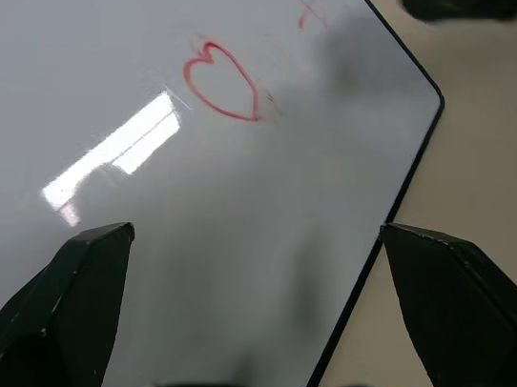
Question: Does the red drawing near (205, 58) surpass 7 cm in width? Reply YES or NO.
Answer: NO

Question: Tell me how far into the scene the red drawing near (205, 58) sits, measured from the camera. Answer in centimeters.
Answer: 18 cm

